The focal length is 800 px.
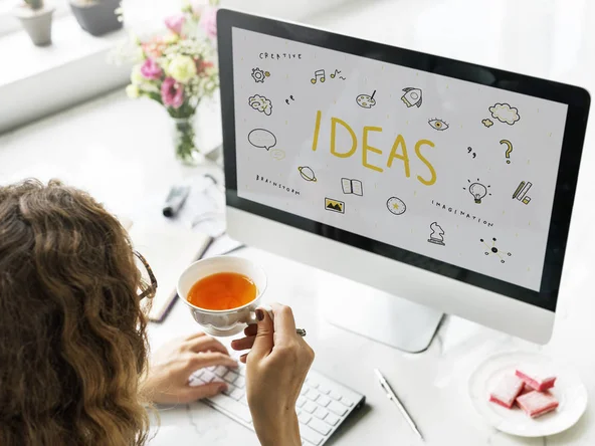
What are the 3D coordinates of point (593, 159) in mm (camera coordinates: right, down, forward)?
(629, -136, 1695)

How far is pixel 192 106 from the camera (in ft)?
5.47

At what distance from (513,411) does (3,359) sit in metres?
0.72

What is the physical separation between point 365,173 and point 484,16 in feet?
4.65

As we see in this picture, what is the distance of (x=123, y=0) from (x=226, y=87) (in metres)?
1.17

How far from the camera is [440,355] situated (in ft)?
4.17

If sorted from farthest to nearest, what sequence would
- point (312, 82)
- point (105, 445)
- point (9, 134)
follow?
1. point (9, 134)
2. point (312, 82)
3. point (105, 445)

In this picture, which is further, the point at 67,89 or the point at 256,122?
the point at 67,89

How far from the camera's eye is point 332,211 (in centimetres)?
121

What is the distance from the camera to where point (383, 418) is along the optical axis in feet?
3.84

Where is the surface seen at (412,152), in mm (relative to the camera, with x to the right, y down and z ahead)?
(156, -96, 1083)

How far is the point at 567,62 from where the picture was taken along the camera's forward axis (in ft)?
6.75

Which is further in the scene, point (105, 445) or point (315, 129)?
point (315, 129)

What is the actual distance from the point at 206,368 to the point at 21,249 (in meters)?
0.52

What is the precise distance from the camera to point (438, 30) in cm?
229

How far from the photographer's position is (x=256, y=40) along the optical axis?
3.74 feet

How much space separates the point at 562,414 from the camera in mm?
1141

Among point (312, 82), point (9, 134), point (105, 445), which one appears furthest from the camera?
point (9, 134)

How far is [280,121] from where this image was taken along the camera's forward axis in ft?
3.86

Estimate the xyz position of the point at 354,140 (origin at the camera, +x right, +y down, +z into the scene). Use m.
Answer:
(0.08, -0.12, 1.13)

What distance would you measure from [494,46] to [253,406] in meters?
1.47

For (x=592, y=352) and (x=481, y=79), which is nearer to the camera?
(x=481, y=79)

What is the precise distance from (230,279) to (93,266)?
0.38 metres
